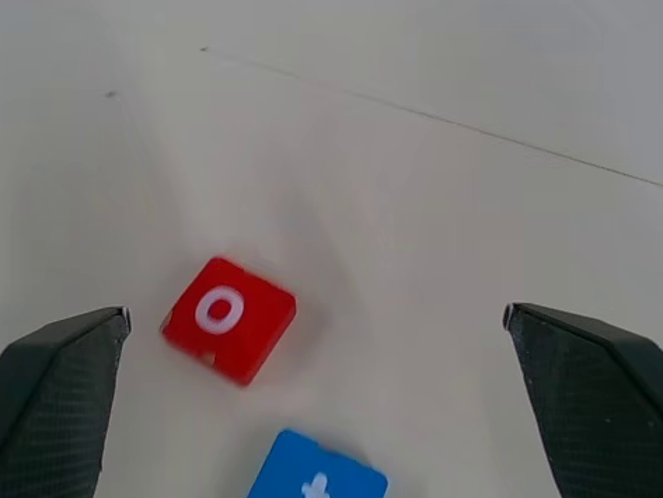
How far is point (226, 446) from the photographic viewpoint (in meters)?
0.148

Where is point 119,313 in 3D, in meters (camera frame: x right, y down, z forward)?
(-0.039, 0.012, 0.098)

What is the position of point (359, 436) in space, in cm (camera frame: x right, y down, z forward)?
(0.8, 5.2, 15.1)

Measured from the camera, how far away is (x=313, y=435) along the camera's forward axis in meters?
0.151

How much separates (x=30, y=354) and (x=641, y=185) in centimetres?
20.4

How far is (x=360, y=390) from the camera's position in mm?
159

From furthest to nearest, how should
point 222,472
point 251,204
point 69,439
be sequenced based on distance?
1. point 251,204
2. point 222,472
3. point 69,439

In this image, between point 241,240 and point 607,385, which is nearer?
point 607,385

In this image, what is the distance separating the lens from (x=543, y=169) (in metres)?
0.208

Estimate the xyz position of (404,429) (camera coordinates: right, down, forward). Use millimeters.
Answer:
(20, 50, 151)

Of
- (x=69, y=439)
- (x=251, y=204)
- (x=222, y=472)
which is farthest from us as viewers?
(x=251, y=204)

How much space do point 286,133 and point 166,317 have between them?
0.290ft

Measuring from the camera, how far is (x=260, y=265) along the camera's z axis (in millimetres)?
183

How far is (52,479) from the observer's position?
6.6 cm

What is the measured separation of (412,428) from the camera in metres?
0.151

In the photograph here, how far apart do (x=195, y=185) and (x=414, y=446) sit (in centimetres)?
11.9

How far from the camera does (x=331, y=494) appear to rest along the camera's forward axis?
14.0cm

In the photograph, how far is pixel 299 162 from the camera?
8.24 inches

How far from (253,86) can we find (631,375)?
19.4 centimetres

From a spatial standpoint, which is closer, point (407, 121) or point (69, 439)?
point (69, 439)

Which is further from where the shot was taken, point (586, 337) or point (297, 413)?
point (297, 413)

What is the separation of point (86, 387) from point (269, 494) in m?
0.077
